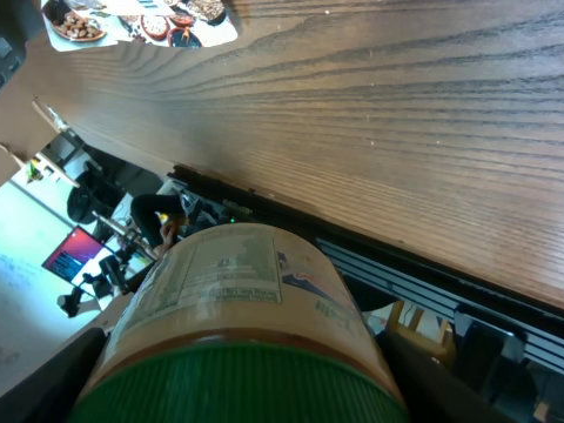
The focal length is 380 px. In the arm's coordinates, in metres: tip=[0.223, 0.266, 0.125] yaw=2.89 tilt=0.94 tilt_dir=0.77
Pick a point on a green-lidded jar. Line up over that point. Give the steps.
Green-lidded jar: pixel (240, 346)
Going straight down, the gripper lands at: (475, 25)
Offset right in the image ≈ -0.001 m
Offset up in the image ≈ 0.034 m (measured parallel to the ground, though from here the point appears below the landing spot)
Image right, in the arm's axes = (cos(yaw), sin(yaw)) = (cos(2.89), sin(2.89)) = (-0.969, 0.249)
Image up, in the arm's axes = (-sin(yaw), cos(yaw)) = (-0.249, -0.969)
Move = offset right * image right + offset up * image up = -0.001 * (-0.969, 0.249) + 0.034 * (-0.249, -0.969) = (-0.007, -0.033) m
Target = tip + move = (0.223, 0.266) + (-0.007, -0.033) = (0.216, 0.233) m
Length of the move = sqrt((-0.007)^2 + (-0.033)^2) = 0.034 m
Already lined up (within 0.02 m)? 0.034 >= 0.02, so no
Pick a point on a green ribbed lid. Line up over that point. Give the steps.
Green ribbed lid: pixel (216, 382)
Going straight down, the gripper lands at: (475, 25)
Offset right in the image ≈ -0.001 m
Offset up in the image ≈ 0.037 m (measured parallel to the ground, though from here the point appears below the landing spot)
Image right, in the arm's axes = (cos(yaw), sin(yaw)) = (cos(2.89), sin(2.89)) = (-0.969, 0.249)
Image up, in the arm's axes = (-sin(yaw), cos(yaw)) = (-0.249, -0.969)
Move = offset right * image right + offset up * image up = -0.001 * (-0.969, 0.249) + 0.037 * (-0.249, -0.969) = (-0.008, -0.036) m
Target = tip + move = (0.223, 0.266) + (-0.008, -0.036) = (0.215, 0.230) m
Length of the move = sqrt((-0.008)^2 + (-0.036)^2) = 0.037 m
Already lined up (within 0.02 m)? 0.037 >= 0.02, so no
